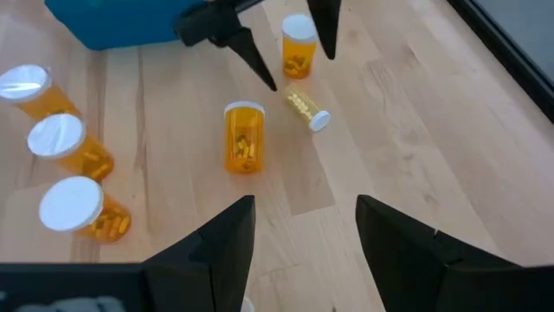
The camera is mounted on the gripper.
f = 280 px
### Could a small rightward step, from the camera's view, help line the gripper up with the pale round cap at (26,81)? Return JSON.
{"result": "no"}

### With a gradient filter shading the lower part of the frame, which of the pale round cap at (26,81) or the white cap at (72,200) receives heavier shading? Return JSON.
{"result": "the white cap"}

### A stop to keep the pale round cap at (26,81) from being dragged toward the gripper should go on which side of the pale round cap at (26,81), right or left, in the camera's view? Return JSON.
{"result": "right"}

